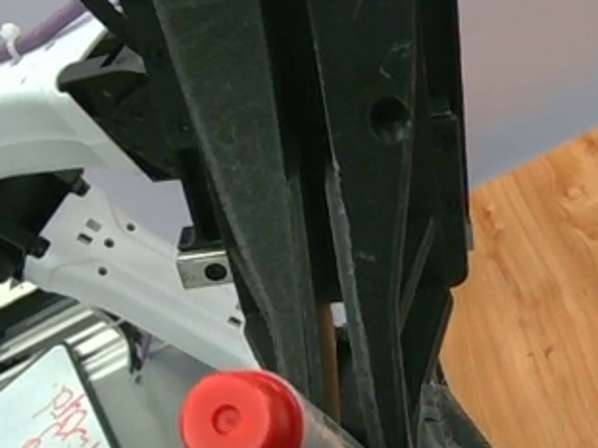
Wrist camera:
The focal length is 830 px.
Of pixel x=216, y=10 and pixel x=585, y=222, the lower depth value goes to pixel x=216, y=10.
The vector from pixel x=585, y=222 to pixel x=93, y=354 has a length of 55.2 cm.
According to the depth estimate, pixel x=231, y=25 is 16.5 cm from the camera.
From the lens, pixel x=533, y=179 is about 77.6 cm away.
